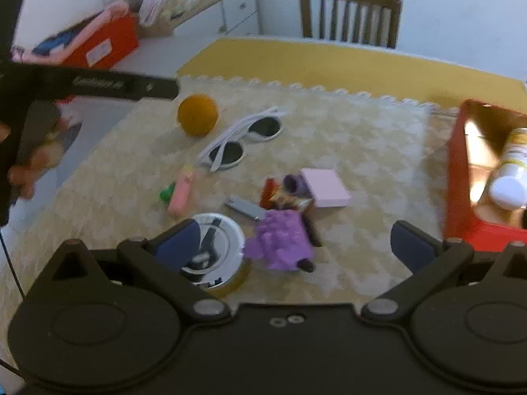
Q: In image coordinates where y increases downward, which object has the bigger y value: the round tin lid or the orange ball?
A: the round tin lid
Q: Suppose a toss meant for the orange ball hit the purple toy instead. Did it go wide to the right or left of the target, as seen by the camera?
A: right
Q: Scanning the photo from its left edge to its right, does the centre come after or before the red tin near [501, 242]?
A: before
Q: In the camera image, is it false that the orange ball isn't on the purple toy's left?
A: yes
